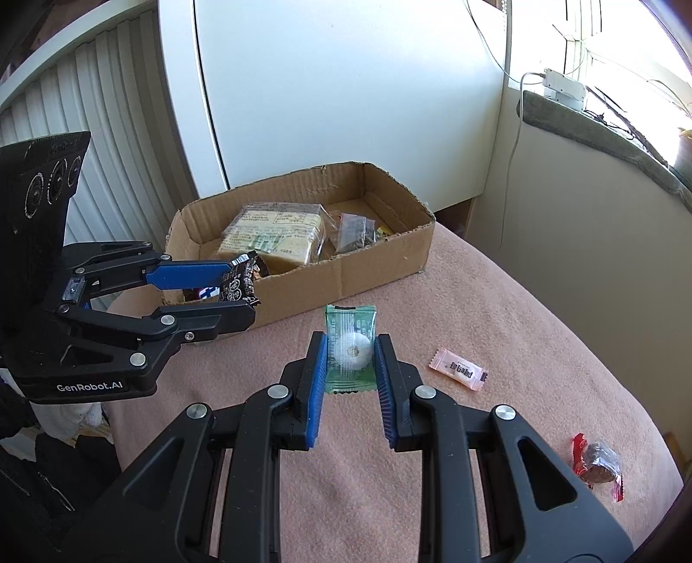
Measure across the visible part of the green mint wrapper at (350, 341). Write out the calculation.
Actual size ≈ 4.1 cm
Opposite edges: (350, 392), (351, 307)
Apparent size = √((351 − 350)² + (392 − 307)²) = 85 px
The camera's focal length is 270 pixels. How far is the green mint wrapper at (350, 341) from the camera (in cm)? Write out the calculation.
Depth = focal length × actual size / apparent size = 270 × 4.1 / 85 = 13.0 cm
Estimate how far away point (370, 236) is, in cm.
26.4
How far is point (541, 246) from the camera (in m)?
0.513
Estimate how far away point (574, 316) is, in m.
0.469
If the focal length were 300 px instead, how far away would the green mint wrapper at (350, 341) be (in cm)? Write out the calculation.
Depth = focal length × actual size / apparent size = 300 × 4.1 / 85 = 14.5 cm
